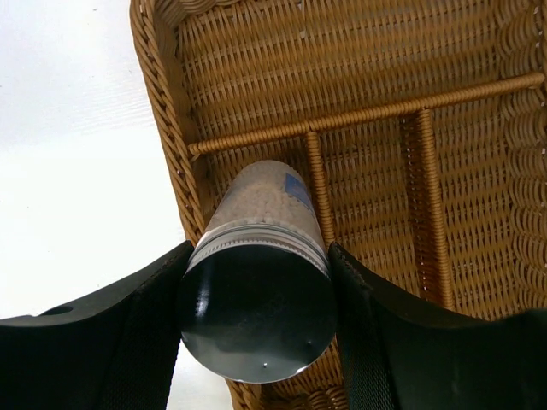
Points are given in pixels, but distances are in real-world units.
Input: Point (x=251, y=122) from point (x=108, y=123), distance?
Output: around 13 cm
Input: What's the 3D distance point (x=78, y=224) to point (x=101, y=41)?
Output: around 16 cm
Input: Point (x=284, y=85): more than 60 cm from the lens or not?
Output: no
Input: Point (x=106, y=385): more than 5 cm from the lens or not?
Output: yes
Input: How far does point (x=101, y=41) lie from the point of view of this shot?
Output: around 28 cm
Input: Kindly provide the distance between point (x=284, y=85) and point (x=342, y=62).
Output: around 5 cm
